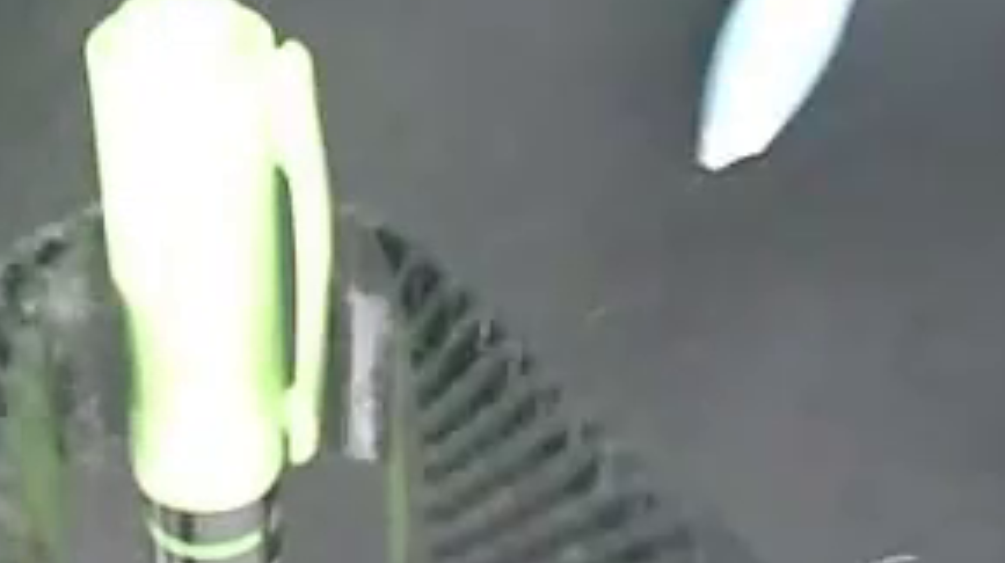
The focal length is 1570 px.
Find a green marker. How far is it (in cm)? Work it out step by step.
Location: (206, 102)
Edge pixels: (133, 460), (319, 437)
Apparent span = √((319 - 133)² + (460 - 437)²) = 187 px
Actual span ≈ 1.5 cm
Depth = focal length · actual span / apparent span = 1570 · 1.5 / 187 = 12.6 cm
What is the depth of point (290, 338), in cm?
12.8
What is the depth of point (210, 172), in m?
0.120
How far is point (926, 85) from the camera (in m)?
0.227
